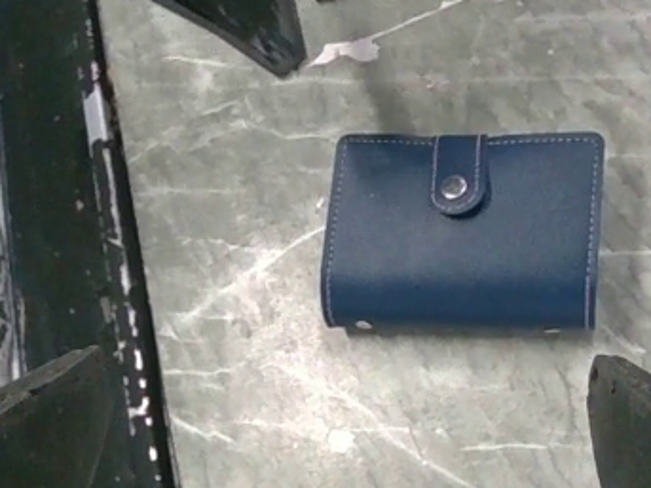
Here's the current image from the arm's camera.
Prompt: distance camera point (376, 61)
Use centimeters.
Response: Approximately 37.8 cm.

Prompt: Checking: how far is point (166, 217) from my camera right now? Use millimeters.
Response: Approximately 393 mm.

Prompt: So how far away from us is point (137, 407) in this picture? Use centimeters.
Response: About 36.5 cm from the camera.

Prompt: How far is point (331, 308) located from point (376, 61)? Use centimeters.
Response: My estimate is 12.3 cm.

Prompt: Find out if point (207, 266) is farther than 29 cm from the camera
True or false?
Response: true

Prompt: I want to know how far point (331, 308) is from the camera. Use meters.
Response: 0.323 m from the camera.

